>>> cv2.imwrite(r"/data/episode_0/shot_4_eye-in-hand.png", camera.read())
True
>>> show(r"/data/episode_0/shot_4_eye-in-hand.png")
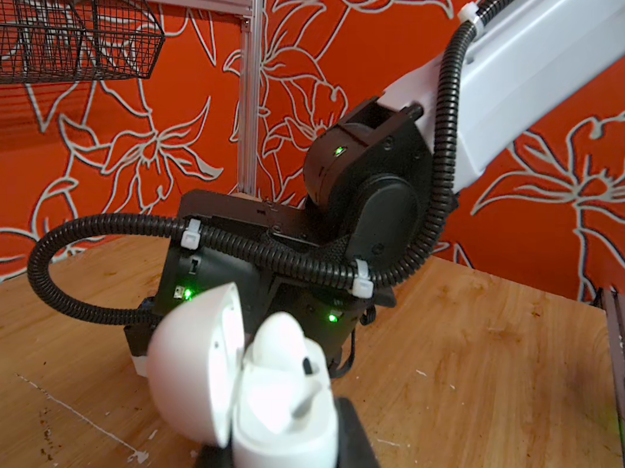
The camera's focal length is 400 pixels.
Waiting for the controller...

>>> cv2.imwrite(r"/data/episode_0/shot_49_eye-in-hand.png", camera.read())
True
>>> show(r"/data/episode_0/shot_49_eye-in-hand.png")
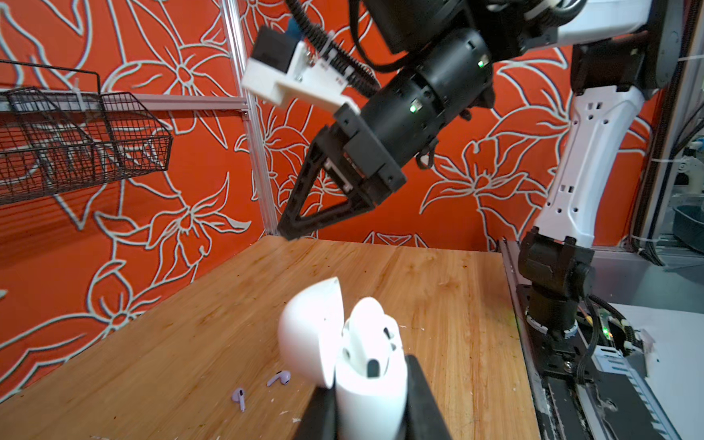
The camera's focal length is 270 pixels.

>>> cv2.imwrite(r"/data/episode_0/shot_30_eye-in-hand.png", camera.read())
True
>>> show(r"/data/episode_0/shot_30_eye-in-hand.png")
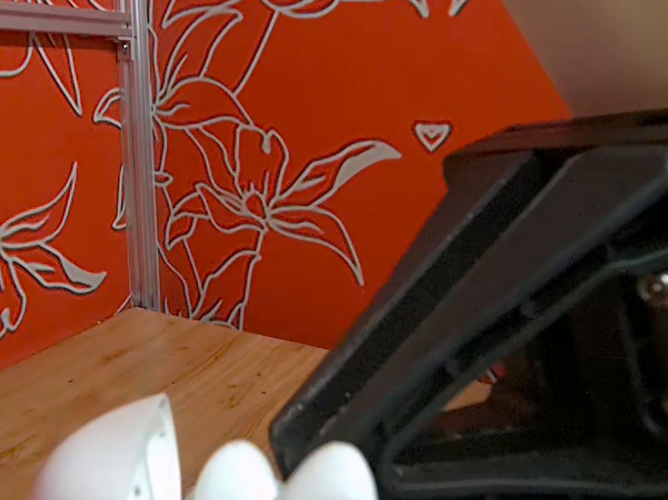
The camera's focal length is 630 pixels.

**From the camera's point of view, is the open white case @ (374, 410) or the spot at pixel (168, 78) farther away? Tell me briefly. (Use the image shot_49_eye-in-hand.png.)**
Farther: the spot at pixel (168, 78)

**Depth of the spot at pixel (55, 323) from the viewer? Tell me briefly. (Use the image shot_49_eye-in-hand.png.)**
50.1 cm.

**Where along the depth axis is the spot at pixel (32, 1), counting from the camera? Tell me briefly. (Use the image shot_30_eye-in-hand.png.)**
73.1 cm or so.

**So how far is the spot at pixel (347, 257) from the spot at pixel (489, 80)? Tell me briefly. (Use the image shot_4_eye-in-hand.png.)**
I get 11.1 cm.

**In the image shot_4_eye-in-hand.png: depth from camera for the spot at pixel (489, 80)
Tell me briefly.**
It's about 20.5 cm away.

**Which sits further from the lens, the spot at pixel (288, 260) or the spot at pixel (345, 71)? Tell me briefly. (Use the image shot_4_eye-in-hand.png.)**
The farther one is the spot at pixel (345, 71).

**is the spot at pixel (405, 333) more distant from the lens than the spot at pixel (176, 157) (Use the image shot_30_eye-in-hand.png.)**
no

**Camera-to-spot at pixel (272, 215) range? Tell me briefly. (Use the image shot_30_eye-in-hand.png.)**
It's roughly 88.3 cm from the lens.

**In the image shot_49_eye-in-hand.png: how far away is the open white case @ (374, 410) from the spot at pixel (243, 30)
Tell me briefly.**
My estimate is 96.7 cm.

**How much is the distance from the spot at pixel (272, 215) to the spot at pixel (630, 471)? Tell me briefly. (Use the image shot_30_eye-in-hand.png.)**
Somewhere around 77.8 cm.

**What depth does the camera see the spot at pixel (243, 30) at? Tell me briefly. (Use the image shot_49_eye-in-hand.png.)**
Close to 79.4 cm.

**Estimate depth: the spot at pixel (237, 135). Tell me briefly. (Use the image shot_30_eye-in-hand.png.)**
Around 87.7 cm.

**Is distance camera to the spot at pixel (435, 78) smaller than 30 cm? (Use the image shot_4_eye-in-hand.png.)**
yes

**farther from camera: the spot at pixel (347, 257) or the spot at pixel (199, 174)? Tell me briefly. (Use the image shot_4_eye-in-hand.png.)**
Probably the spot at pixel (199, 174).

